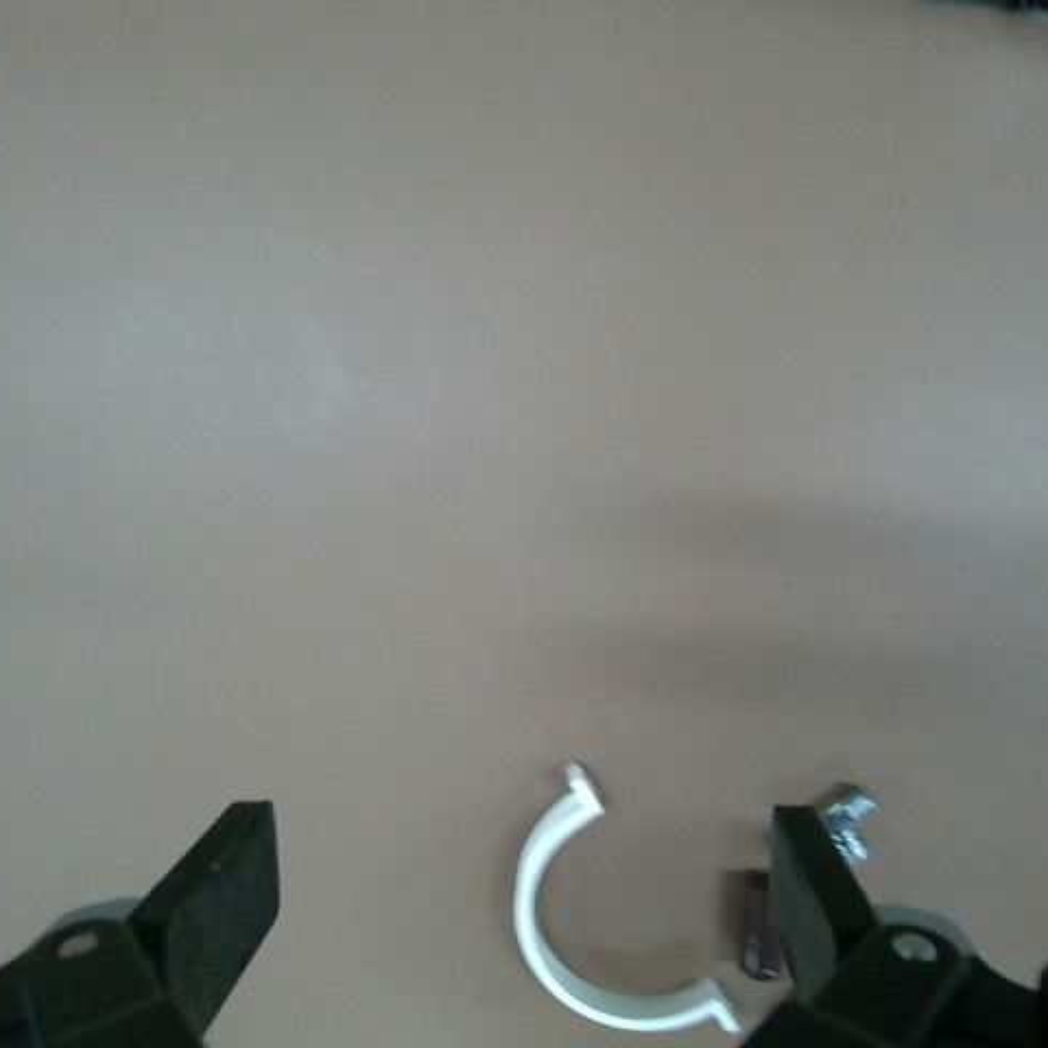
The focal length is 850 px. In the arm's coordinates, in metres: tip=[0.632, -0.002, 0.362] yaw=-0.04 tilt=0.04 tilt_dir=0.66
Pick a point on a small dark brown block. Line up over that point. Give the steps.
Small dark brown block: pixel (758, 939)
Spot straight below the gripper: (544, 596)
Gap right in the image ≈ 0.131 m
Gap up in the image ≈ -0.221 m
Image right, in the arm's axes = (cos(yaw), sin(yaw)) = (cos(-0.04), sin(-0.04)) = (0.999, -0.040)
Image up, in the arm's axes = (-sin(yaw), cos(yaw)) = (0.040, 0.999)
Move = gap right × image right + gap up × image up = 0.131 × (0.999, -0.040) + (-0.221) × (0.040, 0.999) = (0.122, -0.226) m
Target = tip + move = (0.632, -0.002) + (0.122, -0.226) = (0.754, -0.228) m
Length of the move = √(0.122² + (-0.226)²) = 0.257 m
Lined up before the move (within 0.02 m)? 0.257 ≥ 0.02, so no
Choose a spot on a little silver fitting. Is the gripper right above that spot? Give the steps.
Little silver fitting: pixel (850, 813)
Spot straight below the gripper: (544, 596)
Gap right in the image ≈ 0.190 m
Gap up in the image ≈ -0.140 m
Image right, in the arm's axes = (cos(yaw), sin(yaw)) = (cos(-0.04), sin(-0.04)) = (0.999, -0.040)
Image up, in the arm's axes = (-sin(yaw), cos(yaw)) = (0.040, 0.999)
Move = gap right × image right + gap up × image up = 0.190 × (0.999, -0.040) + (-0.140) × (0.040, 0.999) = (0.184, -0.147) m
Target = tip + move = (0.632, -0.002) + (0.184, -0.147) = (0.816, -0.149) m
Length of the move = √(0.184² + (-0.147)²) = 0.236 m
Lined up (within 0.02 m)? 0.236 ≥ 0.02, so no
